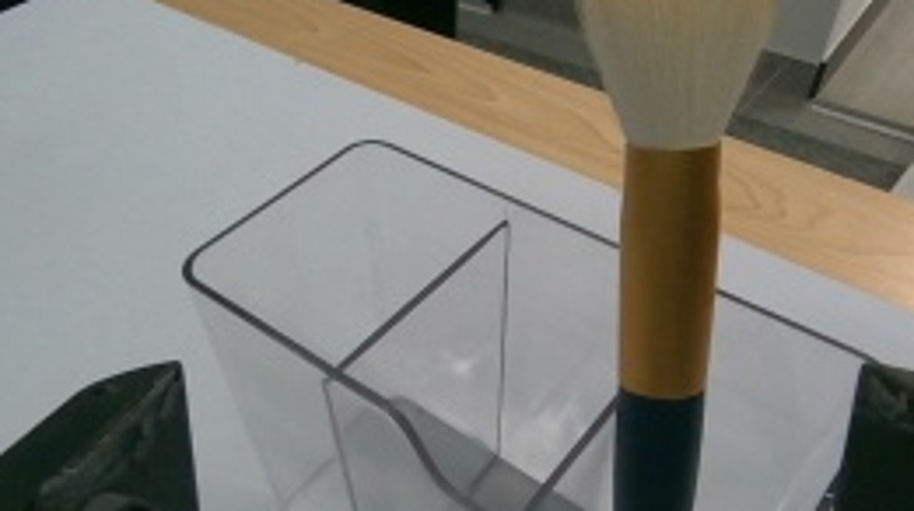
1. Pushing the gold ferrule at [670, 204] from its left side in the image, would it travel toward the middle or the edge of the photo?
The edge
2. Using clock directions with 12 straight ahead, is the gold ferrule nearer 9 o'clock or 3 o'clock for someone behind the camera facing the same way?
3 o'clock
